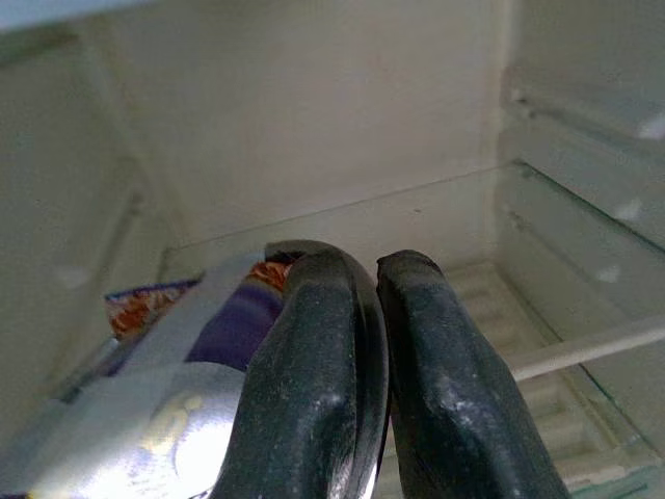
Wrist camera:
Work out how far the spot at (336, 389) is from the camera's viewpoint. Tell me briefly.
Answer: About 5.6 centimeters.
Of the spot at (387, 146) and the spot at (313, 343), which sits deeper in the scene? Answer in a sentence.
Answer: I think the spot at (387, 146).
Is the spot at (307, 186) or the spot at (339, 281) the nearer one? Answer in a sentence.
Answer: That's the spot at (339, 281).
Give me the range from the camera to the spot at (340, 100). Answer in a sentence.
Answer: It's 36.4 centimeters away.
